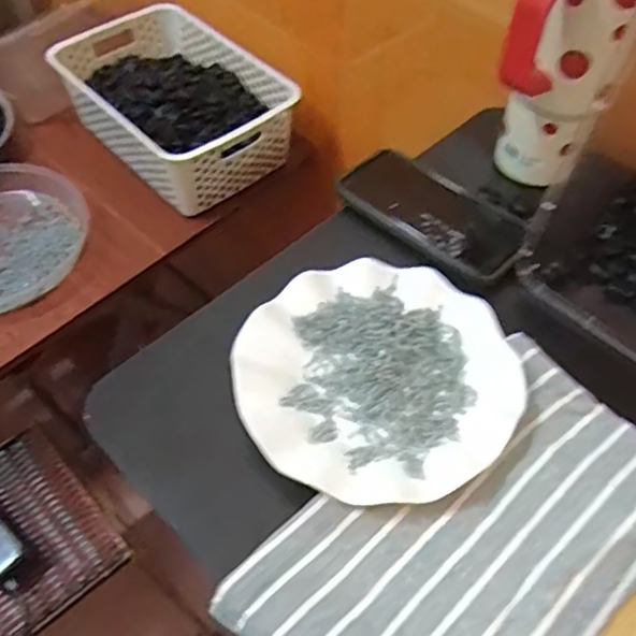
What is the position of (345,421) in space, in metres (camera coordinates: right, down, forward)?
(0.018, 0.069, 0.422)

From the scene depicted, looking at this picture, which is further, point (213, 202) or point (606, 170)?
point (213, 202)

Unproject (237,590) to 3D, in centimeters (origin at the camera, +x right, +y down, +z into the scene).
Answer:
(-4.6, 15.5, 36.2)

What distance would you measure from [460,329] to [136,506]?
2.644ft

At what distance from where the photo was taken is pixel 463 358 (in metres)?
0.443

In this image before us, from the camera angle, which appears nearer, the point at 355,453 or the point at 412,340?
the point at 355,453

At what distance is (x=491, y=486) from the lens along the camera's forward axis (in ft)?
1.318

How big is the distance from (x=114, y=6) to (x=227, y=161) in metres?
0.344

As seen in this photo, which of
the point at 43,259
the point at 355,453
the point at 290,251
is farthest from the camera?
the point at 43,259

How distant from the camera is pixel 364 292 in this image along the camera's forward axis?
1.557 ft

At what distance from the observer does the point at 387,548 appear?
37.8cm

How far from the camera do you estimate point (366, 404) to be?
424 millimetres

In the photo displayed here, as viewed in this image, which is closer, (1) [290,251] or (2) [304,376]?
(2) [304,376]

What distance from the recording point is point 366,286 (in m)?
0.476

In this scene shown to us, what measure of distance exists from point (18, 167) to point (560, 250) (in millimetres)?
696

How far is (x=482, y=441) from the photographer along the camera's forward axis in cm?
40.2

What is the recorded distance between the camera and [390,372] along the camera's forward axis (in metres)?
0.433

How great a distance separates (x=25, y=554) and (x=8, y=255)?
1.198 ft

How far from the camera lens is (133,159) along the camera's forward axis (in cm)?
81.9

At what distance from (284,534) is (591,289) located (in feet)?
0.979

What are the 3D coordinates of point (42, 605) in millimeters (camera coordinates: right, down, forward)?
(-325, 339, 748)

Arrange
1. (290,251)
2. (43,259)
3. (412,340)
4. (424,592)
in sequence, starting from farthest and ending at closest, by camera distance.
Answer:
(43,259) > (290,251) > (412,340) > (424,592)

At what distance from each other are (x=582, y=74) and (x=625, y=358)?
0.213 meters
